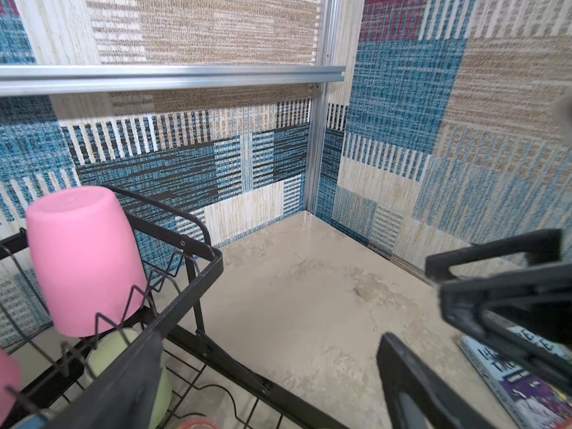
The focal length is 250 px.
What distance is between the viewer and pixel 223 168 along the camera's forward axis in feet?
1.826

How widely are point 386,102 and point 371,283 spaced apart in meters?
0.372

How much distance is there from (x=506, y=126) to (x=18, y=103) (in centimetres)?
72.6

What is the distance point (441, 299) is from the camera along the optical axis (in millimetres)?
122

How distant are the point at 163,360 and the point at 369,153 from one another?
57.8cm

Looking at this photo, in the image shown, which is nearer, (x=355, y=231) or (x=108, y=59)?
(x=108, y=59)

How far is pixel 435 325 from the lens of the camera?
0.474m

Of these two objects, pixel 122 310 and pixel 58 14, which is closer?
pixel 122 310

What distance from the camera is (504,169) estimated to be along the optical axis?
445mm

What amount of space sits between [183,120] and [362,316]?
48.3 centimetres

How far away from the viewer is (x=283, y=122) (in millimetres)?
620

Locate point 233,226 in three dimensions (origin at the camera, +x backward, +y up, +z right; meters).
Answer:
(-0.641, -0.027, -0.140)

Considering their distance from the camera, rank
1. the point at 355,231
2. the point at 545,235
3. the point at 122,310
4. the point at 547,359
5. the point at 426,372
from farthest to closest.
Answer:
the point at 355,231, the point at 122,310, the point at 545,235, the point at 547,359, the point at 426,372

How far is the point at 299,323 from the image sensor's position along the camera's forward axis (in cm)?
45.2

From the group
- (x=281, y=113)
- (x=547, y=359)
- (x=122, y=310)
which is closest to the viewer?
(x=547, y=359)

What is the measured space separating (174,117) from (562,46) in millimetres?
593

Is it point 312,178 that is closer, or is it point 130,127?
point 130,127

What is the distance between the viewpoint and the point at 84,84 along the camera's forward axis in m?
0.287

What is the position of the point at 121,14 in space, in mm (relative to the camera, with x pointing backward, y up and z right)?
(-329, 269, -235)

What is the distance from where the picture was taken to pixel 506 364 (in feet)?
1.327

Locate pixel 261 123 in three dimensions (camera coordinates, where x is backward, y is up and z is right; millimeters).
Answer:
(-578, 204, -60)

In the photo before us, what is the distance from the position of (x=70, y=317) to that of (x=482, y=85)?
0.618 metres

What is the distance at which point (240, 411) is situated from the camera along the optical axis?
0.326m
